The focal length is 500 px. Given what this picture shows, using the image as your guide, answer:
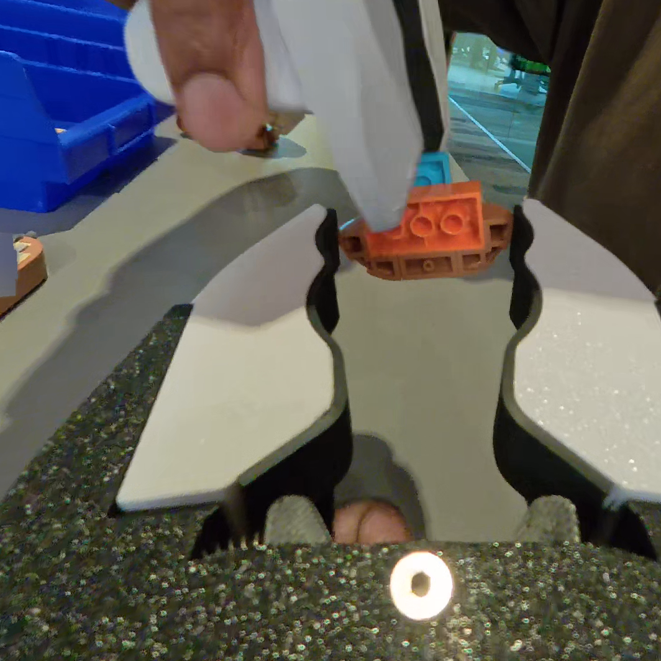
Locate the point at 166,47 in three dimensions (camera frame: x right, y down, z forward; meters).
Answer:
(-0.030, -0.054, 0.093)

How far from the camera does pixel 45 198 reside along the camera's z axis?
1.146ft

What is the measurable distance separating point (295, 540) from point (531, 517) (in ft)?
0.09

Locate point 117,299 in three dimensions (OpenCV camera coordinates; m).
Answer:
(-0.108, -0.021, 0.294)

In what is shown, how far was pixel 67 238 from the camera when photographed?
0.34 m

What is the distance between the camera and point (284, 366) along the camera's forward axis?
84mm

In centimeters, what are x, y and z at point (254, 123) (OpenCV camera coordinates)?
(-1.5, -4.3, 10.2)

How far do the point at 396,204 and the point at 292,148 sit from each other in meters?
0.46

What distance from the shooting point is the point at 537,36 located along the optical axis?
0.29 m

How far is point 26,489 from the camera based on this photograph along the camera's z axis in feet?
0.25

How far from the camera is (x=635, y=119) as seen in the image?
22.6 centimetres

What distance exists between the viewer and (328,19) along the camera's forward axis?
0.08 meters

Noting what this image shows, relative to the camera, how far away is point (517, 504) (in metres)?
0.21

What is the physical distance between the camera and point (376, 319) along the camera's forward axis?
298 millimetres
